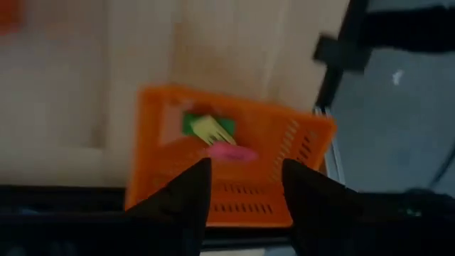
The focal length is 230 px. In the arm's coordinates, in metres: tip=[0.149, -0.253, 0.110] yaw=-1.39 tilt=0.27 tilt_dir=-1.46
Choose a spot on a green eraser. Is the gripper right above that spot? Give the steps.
Green eraser: at (226, 123)
Going straight down, the gripper lands at: (205, 105)
Error right in the picture ≈ 0.020 m
Error up in the picture ≈ -0.019 m
Picture right, in the arm's axes = (cos(yaw), sin(yaw)) = (cos(-1.39), sin(-1.39)) = (0.180, -0.984)
Picture up, in the arm's axes = (-sin(yaw), cos(yaw)) = (0.984, 0.180)
Move = error right × picture right + error up × picture up = 0.020 × (0.180, -0.984) + (-0.019) × (0.984, 0.180) = (-0.015, -0.023) m
New position = tip + move = (0.149, -0.253) + (-0.015, -0.023) = (0.134, -0.276) m
Length of the move = √((-0.015)² + (-0.023)²) = 0.027 m
Lined up (within 0.02 m)? 0.027 ≥ 0.02, so no
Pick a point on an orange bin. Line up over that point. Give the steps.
Orange bin: at (285, 134)
Going straight down, the gripper lands at: (205, 105)
Error right in the picture ≈ 0.079 m
Error up in the picture ≈ -0.032 m
Picture right, in the arm's axes = (cos(yaw), sin(yaw)) = (cos(-1.39), sin(-1.39)) = (0.180, -0.984)
Picture up, in the arm's axes = (-sin(yaw), cos(yaw)) = (0.984, 0.180)
Move = error right × picture right + error up × picture up = 0.079 × (0.180, -0.984) + (-0.032) × (0.984, 0.180) = (-0.017, -0.083) m
New position = tip + move = (0.149, -0.253) + (-0.017, -0.083) = (0.132, -0.336) m
Length of the move = √((-0.017)² + (-0.083)²) = 0.085 m
Lined up before moving (within 0.02 m)? 0.085 ≥ 0.02, so no
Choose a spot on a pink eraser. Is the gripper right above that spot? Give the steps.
Pink eraser: at (223, 151)
Going straight down, the gripper lands at: (205, 105)
Error right in the picture ≈ 0.013 m
Error up in the picture ≈ -0.043 m
Picture right, in the arm's axes = (cos(yaw), sin(yaw)) = (cos(-1.39), sin(-1.39)) = (0.180, -0.984)
Picture up, in the arm's axes = (-sin(yaw), cos(yaw)) = (0.984, 0.180)
Move = error right × picture right + error up × picture up = 0.013 × (0.180, -0.984) + (-0.043) × (0.984, 0.180) = (-0.040, -0.021) m
New position = tip + move = (0.149, -0.253) + (-0.040, -0.021) = (0.109, -0.274) m
Length of the move = √((-0.040)² + (-0.021)²) = 0.045 m
Lined up (within 0.02 m)? 0.045 ≥ 0.02, so no
